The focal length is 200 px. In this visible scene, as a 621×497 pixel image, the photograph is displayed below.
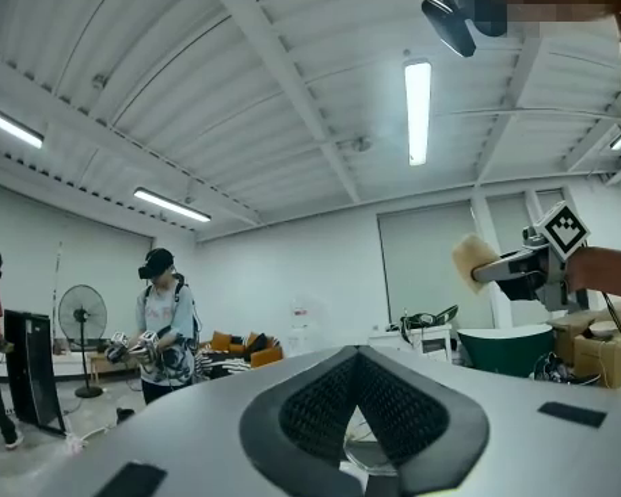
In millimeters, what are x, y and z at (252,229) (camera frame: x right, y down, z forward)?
(-1225, -396, 4355)

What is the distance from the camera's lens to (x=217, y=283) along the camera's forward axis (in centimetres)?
440.1

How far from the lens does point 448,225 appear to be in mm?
2856

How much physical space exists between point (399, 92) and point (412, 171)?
4.677ft

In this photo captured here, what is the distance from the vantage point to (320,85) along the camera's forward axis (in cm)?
148.8

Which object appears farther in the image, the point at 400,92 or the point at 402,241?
the point at 402,241

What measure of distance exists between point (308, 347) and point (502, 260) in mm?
3141

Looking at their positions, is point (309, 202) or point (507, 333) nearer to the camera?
point (507, 333)

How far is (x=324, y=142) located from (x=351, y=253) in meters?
1.942

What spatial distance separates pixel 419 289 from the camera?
9.378 ft

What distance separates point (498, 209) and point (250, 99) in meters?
3.863

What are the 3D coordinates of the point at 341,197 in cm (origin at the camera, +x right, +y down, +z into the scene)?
(50.5, -88.7, 339.9)

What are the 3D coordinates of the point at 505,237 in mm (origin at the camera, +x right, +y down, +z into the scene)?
(3100, -165, 2363)

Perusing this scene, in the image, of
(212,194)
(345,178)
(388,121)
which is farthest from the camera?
(212,194)

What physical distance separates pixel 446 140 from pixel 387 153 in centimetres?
78.3

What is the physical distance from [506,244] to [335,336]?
320.3 centimetres

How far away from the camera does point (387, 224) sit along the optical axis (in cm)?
330.8

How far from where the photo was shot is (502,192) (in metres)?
2.390

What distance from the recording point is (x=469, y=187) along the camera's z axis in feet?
8.815

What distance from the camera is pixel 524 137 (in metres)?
1.534

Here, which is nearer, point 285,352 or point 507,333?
point 507,333

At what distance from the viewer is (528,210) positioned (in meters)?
2.227

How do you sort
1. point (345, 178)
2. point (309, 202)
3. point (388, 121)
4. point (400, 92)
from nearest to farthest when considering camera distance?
point (400, 92)
point (388, 121)
point (345, 178)
point (309, 202)
